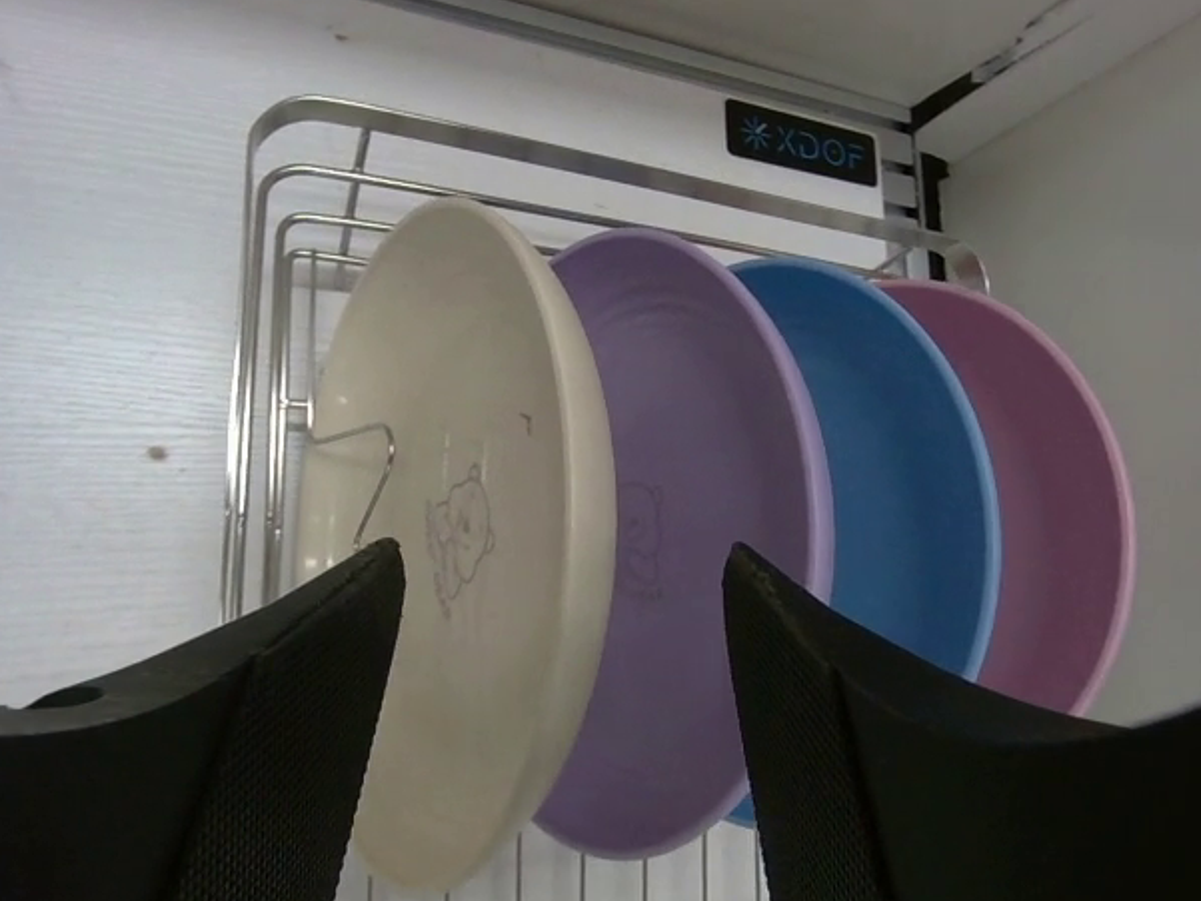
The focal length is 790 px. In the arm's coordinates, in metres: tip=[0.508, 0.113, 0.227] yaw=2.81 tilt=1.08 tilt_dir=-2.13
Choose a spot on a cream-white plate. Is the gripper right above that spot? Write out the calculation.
Cream-white plate: at (474, 544)
Where the gripper would land: (496, 569)
Gap right in the picture ≈ 0.000 m
Gap up in the picture ≈ 0.007 m
Picture right, in the arm's axes = (cos(yaw), sin(yaw)) = (cos(2.81), sin(2.81)) = (-0.946, 0.326)
Picture up, in the arm's axes = (-sin(yaw), cos(yaw)) = (-0.326, -0.946)
Move = gap right * picture right + gap up * picture up = 0.000 * (-0.946, 0.326) + 0.007 * (-0.326, -0.946) = (-0.002, -0.007) m
New position = tip + move = (0.508, 0.113) + (-0.002, -0.007) = (0.506, 0.106) m
Length of the move = sqrt((-0.002)^2 + (-0.007)^2) = 0.007 m
Lined up (within 0.02 m)? 0.007 < 0.02, so yes
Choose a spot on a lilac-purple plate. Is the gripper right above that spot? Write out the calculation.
Lilac-purple plate: at (704, 524)
Where the gripper would land: (496, 569)
Gap right in the picture ≈ 0.069 m
Gap up in the picture ≈ 0.015 m
Picture right, in the arm's axes = (cos(yaw), sin(yaw)) = (cos(2.81), sin(2.81)) = (-0.946, 0.326)
Picture up, in the arm's axes = (-sin(yaw), cos(yaw)) = (-0.326, -0.946)
Move = gap right * picture right + gap up * picture up = 0.069 * (-0.946, 0.326) + 0.015 * (-0.326, -0.946) = (-0.070, 0.008) m
New position = tip + move = (0.508, 0.113) + (-0.070, 0.008) = (0.438, 0.121) m
Length of the move = sqrt((-0.070)^2 + 0.008^2) = 0.070 m
Lined up (within 0.02 m)? 0.070 >= 0.02, so no
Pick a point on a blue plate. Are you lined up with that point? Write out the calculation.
Blue plate: at (904, 504)
Where the gripper would land: (496, 569)
Gap right in the picture ≈ 0.130 m
Gap up in the picture ≈ 0.022 m
Picture right, in the arm's axes = (cos(yaw), sin(yaw)) = (cos(2.81), sin(2.81)) = (-0.946, 0.326)
Picture up, in the arm's axes = (-sin(yaw), cos(yaw)) = (-0.326, -0.946)
Move = gap right * picture right + gap up * picture up = 0.130 * (-0.946, 0.326) + 0.022 * (-0.326, -0.946) = (-0.130, 0.022) m
New position = tip + move = (0.508, 0.113) + (-0.130, 0.022) = (0.378, 0.135) m
Length of the move = sqrt((-0.130)^2 + 0.022^2) = 0.132 m
Lined up (within 0.02 m)? 0.132 >= 0.02, so no
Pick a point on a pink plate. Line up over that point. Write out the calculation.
Pink plate: at (1054, 504)
Where the gripper would land: (496, 569)
Gap right in the picture ≈ 0.180 m
Gap up in the picture ≈ 0.023 m
Picture right, in the arm's axes = (cos(yaw), sin(yaw)) = (cos(2.81), sin(2.81)) = (-0.946, 0.326)
Picture up, in the arm's axes = (-sin(yaw), cos(yaw)) = (-0.326, -0.946)
Move = gap right * picture right + gap up * picture up = 0.180 * (-0.946, 0.326) + 0.023 * (-0.326, -0.946) = (-0.178, 0.037) m
New position = tip + move = (0.508, 0.113) + (-0.178, 0.037) = (0.330, 0.150) m
Length of the move = sqrt((-0.178)^2 + 0.037^2) = 0.182 m
Lined up before moving (within 0.02 m)? 0.182 >= 0.02, so no
